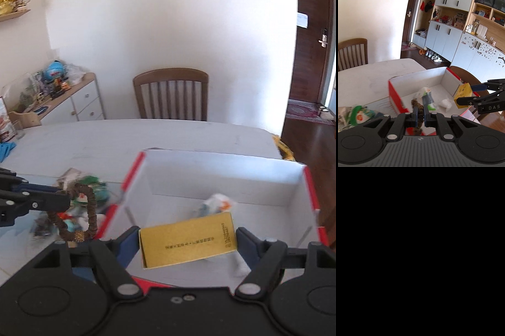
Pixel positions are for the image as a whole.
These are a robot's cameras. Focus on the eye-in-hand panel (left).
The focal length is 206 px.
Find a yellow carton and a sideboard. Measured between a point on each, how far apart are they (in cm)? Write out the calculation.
Yellow carton: pixel (189, 239), depth ~ 12.9 cm
Sideboard: pixel (64, 102), depth ~ 93.0 cm
Difference across the image ~ 85.0 cm
Depth difference = 93.0 - 12.9 = 80.1 cm
Total distance = sqrt(difference across the image**2 + depth difference**2) = sqrt(85.0**2 + 80.1**2) = 116.8 cm
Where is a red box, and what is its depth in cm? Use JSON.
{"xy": [311, 187], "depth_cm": 26.8}
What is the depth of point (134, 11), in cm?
86.4
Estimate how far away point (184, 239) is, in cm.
12.9
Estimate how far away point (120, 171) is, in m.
0.479
